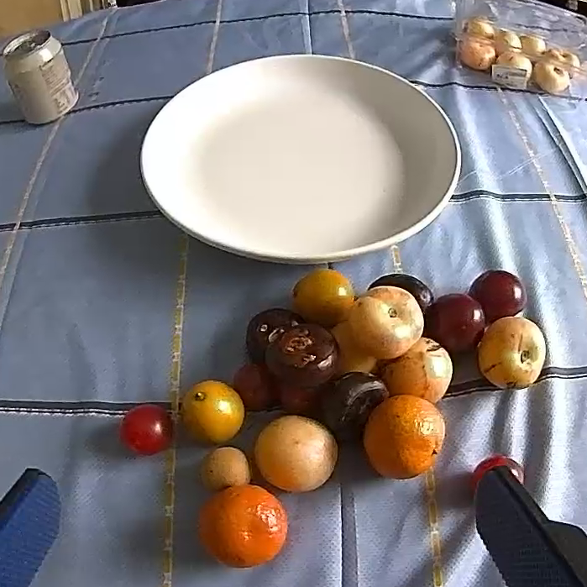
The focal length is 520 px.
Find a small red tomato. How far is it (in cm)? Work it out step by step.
Location: (148, 427)
Opposite edges: (119, 429), (174, 429)
Span in pixels = 174 - 119 = 55 px
Real span ≈ 3.3 cm
Distance = focal length × real span / span in pixels = 520 × 3.3 / 55 = 31.2 cm
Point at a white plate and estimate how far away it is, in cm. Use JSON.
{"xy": [301, 157], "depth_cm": 41.8}
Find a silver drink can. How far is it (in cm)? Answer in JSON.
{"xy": [36, 62], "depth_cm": 41.8}
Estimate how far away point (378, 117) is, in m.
0.44
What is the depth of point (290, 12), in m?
0.56
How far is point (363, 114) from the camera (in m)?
0.44
